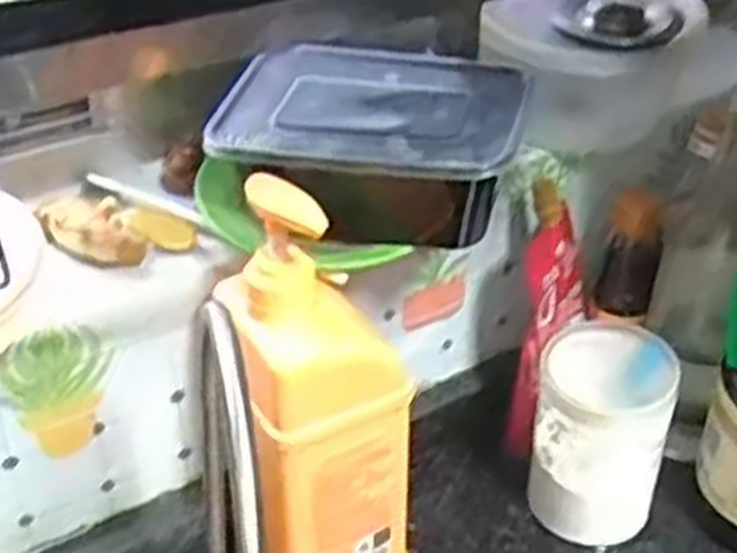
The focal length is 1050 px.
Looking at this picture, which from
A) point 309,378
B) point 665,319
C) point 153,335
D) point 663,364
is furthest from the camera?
point 665,319

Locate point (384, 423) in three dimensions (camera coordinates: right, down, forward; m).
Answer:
(0.009, 0.080, 0.568)

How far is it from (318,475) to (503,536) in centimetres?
19.8

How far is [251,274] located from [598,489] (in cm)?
27.3

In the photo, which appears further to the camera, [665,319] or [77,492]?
[665,319]

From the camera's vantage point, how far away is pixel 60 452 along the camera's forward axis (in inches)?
22.99

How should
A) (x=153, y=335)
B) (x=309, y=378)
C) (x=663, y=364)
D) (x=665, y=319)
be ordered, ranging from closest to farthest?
(x=309, y=378)
(x=153, y=335)
(x=663, y=364)
(x=665, y=319)

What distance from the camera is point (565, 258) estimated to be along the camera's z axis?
713 mm

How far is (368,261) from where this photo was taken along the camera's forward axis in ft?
1.896

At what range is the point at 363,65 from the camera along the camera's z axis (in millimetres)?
614

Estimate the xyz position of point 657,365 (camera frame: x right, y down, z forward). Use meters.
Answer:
(0.182, 0.056, 0.660)

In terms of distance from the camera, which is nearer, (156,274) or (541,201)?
(156,274)

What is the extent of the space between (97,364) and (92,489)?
0.298 feet

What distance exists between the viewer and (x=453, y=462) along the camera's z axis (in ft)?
2.450

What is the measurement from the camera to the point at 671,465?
0.745 meters

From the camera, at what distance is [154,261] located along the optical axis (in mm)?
584

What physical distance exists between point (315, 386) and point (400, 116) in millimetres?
153

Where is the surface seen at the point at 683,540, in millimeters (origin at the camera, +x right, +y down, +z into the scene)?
(209, 175, 694)

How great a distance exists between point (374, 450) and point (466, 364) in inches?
7.77

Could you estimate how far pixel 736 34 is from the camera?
87.0 centimetres

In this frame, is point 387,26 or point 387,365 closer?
point 387,365

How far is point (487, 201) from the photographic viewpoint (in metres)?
0.553

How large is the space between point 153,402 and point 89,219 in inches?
4.46
